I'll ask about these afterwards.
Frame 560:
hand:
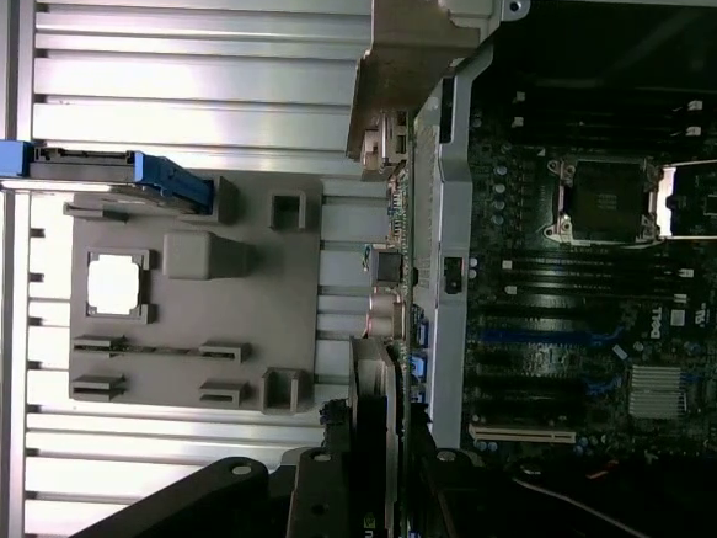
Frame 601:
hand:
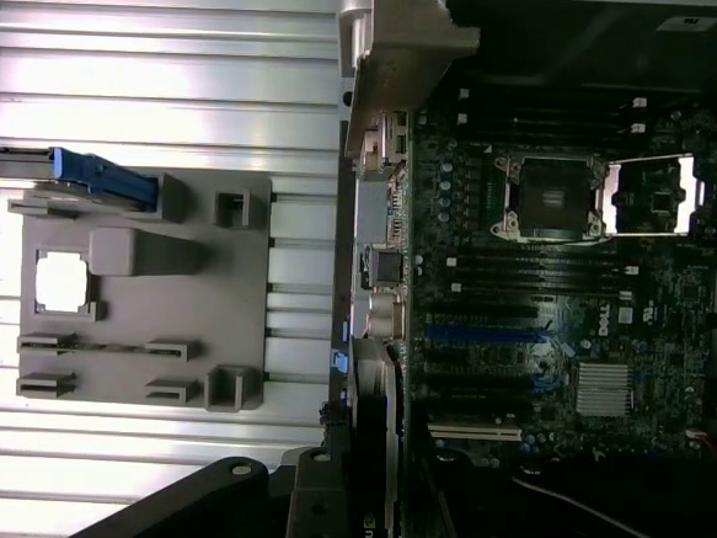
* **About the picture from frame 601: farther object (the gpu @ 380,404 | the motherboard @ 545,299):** the motherboard
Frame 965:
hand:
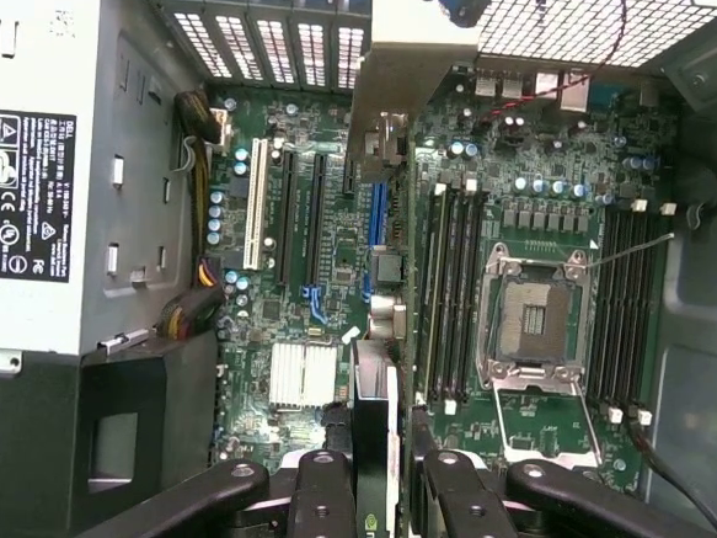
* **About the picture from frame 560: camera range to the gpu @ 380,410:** 5.1 inches
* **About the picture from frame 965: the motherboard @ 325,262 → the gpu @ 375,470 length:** 8.7 inches
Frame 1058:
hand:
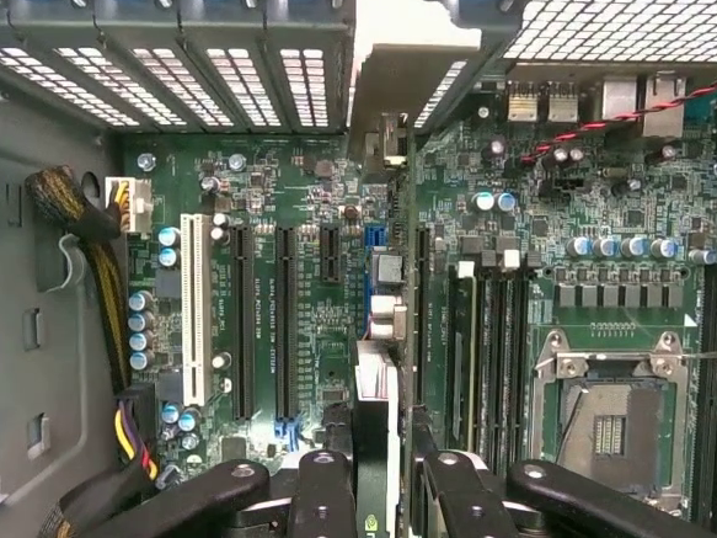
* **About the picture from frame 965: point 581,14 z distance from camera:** 9.7 inches
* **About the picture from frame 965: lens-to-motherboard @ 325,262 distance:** 13.1 inches
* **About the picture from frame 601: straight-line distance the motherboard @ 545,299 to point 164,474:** 14.6 inches
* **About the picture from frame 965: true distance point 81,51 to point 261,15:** 3.3 inches
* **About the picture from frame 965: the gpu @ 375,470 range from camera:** 4.7 inches
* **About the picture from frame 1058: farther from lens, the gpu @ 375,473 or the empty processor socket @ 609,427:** the empty processor socket
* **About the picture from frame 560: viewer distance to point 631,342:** 16.2 inches
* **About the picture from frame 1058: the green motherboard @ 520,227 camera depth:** 9.0 inches
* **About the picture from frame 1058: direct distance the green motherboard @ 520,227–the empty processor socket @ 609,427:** 4.2 inches
